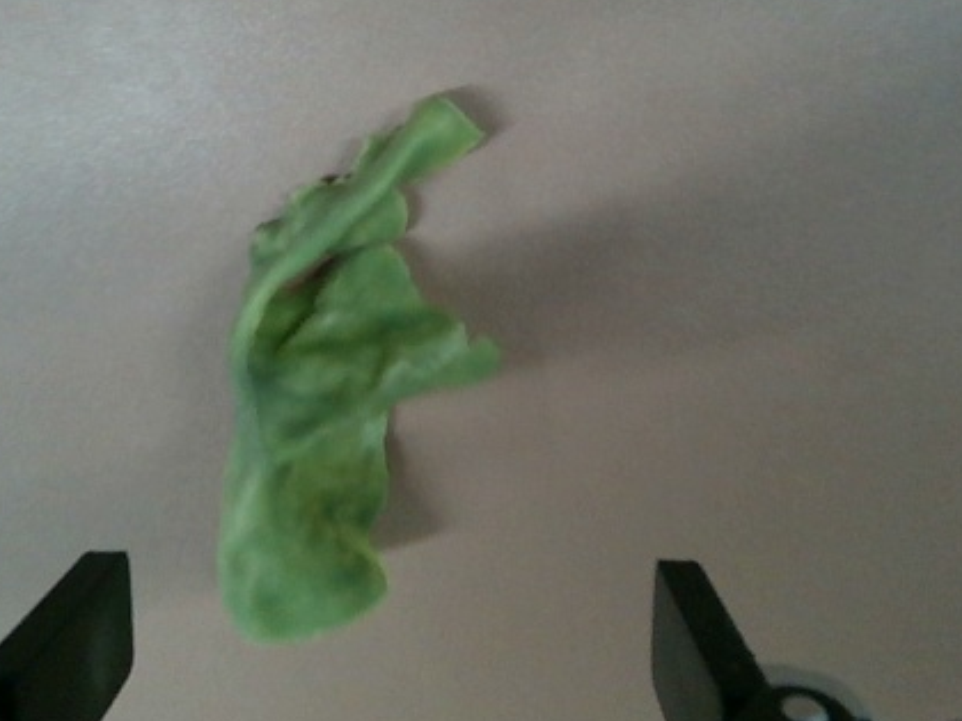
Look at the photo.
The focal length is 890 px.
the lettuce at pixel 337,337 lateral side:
Left
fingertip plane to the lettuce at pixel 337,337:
2 in
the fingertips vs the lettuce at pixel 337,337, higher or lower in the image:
Lower
